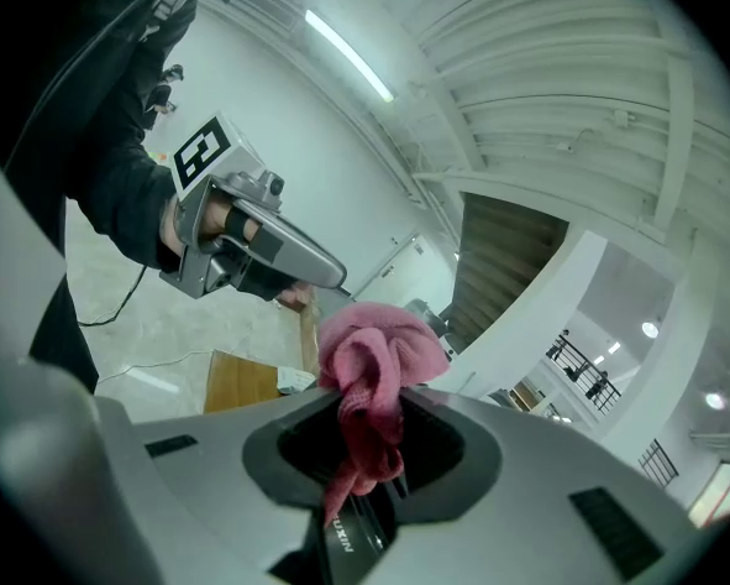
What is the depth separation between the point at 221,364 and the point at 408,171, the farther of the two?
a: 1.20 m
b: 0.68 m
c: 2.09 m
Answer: c
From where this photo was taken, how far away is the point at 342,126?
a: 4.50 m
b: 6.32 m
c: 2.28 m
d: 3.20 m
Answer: c
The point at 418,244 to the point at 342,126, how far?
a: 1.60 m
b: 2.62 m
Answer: b
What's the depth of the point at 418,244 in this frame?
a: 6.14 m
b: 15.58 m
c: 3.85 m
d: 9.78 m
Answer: c
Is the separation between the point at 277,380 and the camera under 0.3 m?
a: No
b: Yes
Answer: a
